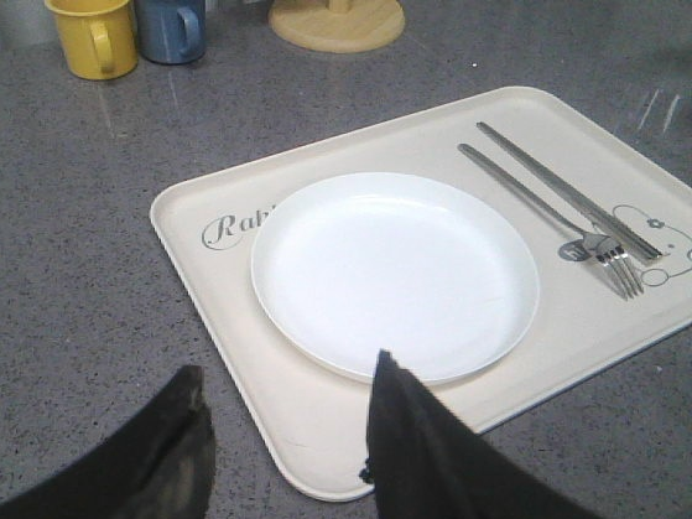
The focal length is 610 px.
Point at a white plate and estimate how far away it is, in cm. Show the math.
Pixel: (371, 263)
Opposite edges: (251, 274), (537, 280)
Apparent span = sqrt((537 - 251)^2 + (280 - 274)^2) = 286 px
True span: about 18.3 cm
Depth = focal length * true span / apparent span = 610 * 18.3 / 286 = 39.0 cm
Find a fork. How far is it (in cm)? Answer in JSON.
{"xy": [605, 248], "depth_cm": 42.2}
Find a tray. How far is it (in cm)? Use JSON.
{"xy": [308, 409], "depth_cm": 33.8}
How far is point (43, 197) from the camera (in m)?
0.46
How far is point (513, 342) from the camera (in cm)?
35.7
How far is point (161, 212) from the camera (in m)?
0.44
